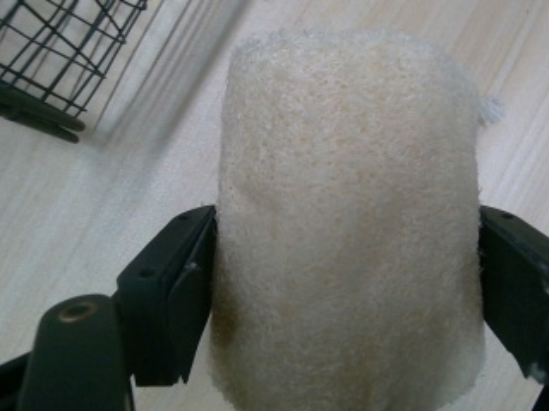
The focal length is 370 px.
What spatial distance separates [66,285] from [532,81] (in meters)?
0.20

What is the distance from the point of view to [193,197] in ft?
0.44

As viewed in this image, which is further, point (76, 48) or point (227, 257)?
point (76, 48)

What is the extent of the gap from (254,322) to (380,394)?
0.096ft

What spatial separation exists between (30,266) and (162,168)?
0.05 meters

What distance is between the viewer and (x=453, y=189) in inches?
2.93

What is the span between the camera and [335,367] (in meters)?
0.07

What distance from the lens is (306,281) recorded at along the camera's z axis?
0.237ft

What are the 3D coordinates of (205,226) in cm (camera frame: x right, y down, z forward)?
(-1.6, 0.5, 8.8)

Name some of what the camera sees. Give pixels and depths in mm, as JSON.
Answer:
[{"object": "cream-coloured loofah sponge", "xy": [350, 223], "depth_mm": 71}]

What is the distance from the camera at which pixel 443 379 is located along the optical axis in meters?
0.08

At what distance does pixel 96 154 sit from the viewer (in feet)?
0.43

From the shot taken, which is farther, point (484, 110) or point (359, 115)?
point (484, 110)

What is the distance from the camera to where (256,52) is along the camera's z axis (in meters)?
0.08

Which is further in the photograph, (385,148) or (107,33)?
(107,33)

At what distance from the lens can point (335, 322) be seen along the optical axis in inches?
2.81

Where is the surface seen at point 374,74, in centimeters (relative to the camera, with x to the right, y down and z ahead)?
(2.0, -2.6, 7.2)
